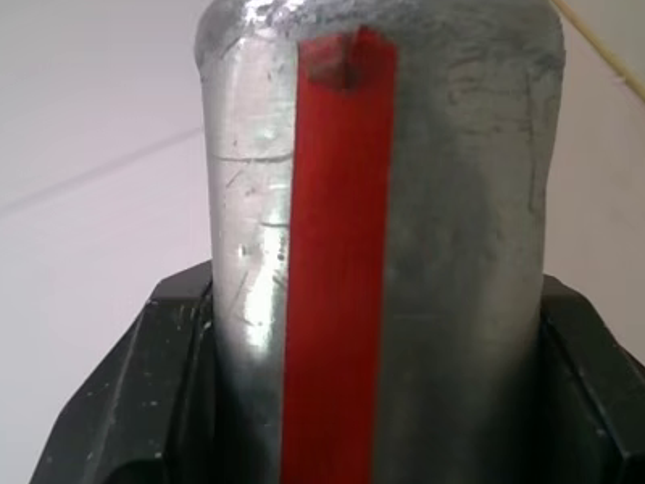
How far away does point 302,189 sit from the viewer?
0.203ft

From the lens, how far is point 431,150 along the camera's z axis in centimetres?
6.2

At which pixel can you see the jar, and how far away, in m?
(379, 258), 0.061 m

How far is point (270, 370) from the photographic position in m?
0.065

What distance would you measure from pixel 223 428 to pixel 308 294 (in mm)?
21

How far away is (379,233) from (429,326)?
0.035ft

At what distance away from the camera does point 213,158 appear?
71mm

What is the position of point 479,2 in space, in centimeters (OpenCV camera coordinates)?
(1.5, -2.3, 6.3)

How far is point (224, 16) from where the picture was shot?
6.8 cm

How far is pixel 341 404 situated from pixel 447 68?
0.112ft

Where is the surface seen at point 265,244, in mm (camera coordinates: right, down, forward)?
(-6, 0, 64)

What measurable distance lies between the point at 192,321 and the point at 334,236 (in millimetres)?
20

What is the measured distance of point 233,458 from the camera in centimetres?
7.0

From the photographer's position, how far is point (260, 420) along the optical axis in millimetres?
67

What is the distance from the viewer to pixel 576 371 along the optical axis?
66mm
